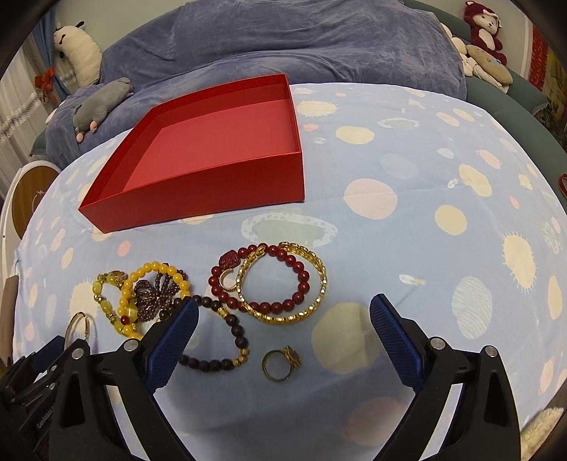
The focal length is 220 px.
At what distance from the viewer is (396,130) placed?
23.6 cm

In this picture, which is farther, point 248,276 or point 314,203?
point 314,203

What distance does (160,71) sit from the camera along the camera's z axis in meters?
0.876

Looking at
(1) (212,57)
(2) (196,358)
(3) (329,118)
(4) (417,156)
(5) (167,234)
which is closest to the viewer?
(2) (196,358)

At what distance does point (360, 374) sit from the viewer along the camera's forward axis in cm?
10.7

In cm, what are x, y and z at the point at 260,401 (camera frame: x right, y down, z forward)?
(-1.5, 9.8, 10.5)

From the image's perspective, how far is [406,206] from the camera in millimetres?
168

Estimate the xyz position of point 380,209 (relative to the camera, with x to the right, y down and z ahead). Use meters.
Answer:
(0.080, -0.025, 0.170)

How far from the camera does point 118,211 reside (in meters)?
0.171

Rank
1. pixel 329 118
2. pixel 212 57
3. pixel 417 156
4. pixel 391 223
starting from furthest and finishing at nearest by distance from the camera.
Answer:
pixel 212 57
pixel 329 118
pixel 417 156
pixel 391 223

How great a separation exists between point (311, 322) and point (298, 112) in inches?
10.94

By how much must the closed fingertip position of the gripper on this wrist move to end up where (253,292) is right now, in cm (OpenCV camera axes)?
(-2.2, 0.0, 1.6)

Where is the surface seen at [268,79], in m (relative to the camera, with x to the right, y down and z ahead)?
(-0.026, -0.250, 0.277)

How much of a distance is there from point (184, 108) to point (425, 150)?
372 millimetres

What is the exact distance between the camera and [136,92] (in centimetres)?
88.6

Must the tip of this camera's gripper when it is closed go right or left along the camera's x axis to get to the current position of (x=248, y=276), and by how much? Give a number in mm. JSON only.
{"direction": "left", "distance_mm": 26}

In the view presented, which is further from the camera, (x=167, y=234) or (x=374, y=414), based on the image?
(x=167, y=234)

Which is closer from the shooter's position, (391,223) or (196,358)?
(196,358)

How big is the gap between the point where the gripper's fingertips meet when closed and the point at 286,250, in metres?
0.041

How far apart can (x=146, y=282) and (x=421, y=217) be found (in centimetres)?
23.4

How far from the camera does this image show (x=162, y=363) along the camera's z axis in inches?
2.61

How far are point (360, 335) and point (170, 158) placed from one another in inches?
11.65

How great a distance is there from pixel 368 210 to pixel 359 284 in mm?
66

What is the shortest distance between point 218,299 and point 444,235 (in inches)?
7.26

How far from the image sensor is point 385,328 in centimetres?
9.0

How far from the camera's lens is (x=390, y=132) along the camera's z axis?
0.764 ft

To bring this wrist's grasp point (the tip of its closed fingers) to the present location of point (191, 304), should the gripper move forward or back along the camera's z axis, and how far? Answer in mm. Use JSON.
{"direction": "back", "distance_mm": 27}
